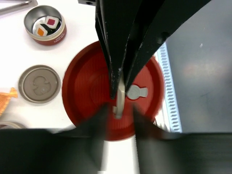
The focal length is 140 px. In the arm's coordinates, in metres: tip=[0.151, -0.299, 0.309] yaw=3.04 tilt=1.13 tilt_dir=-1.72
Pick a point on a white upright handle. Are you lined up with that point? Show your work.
White upright handle: pixel (119, 103)
Spot straight below the gripper: (118, 105)
Error right in the picture: about 0.000 m
Error up in the picture: about 0.001 m
Picture right, in the arm's axes = (cos(yaw), sin(yaw)) = (cos(3.04), sin(3.04)) = (-0.995, 0.101)
Picture up, in the arm's axes = (-sin(yaw), cos(yaw)) = (-0.101, -0.995)
Move = error right * picture right + error up * picture up = 0.000 * (-0.995, 0.101) + 0.001 * (-0.101, -0.995) = (0.000, -0.001) m
Goal = tip + move = (0.151, -0.299) + (0.000, -0.001) = (0.151, -0.300) m
Length of the move = sqrt(0.000^2 + (-0.001)^2) = 0.001 m
Lined up (within 0.02 m)? 0.001 < 0.02, so yes
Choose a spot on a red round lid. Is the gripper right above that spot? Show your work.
Red round lid: pixel (83, 94)
Spot straight below the gripper: (118, 105)
Error right in the picture: about -0.042 m
Error up in the picture: about 0.017 m
Picture right, in the arm's axes = (cos(yaw), sin(yaw)) = (cos(3.04), sin(3.04)) = (-0.995, 0.101)
Picture up, in the arm's axes = (-sin(yaw), cos(yaw)) = (-0.101, -0.995)
Move = error right * picture right + error up * picture up = -0.042 * (-0.995, 0.101) + 0.017 * (-0.101, -0.995) = (0.040, -0.021) m
Goal = tip + move = (0.151, -0.299) + (0.040, -0.021) = (0.191, -0.320) m
Length of the move = sqrt(0.040^2 + (-0.021)^2) = 0.045 m
Lined up (within 0.02 m)? 0.045 >= 0.02, so no
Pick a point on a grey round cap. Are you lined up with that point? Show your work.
Grey round cap: pixel (40, 83)
Spot straight below the gripper: (118, 105)
Error right in the picture: about -0.215 m
Error up in the picture: about 0.099 m
Picture right, in the arm's axes = (cos(yaw), sin(yaw)) = (cos(3.04), sin(3.04)) = (-0.995, 0.101)
Picture up, in the arm's axes = (-sin(yaw), cos(yaw)) = (-0.101, -0.995)
Move = error right * picture right + error up * picture up = -0.215 * (-0.995, 0.101) + 0.099 * (-0.101, -0.995) = (0.204, -0.120) m
Goal = tip + move = (0.151, -0.299) + (0.204, -0.120) = (0.355, -0.419) m
Length of the move = sqrt(0.204^2 + (-0.120)^2) = 0.237 m
Lined up (within 0.02 m)? 0.237 >= 0.02, so no
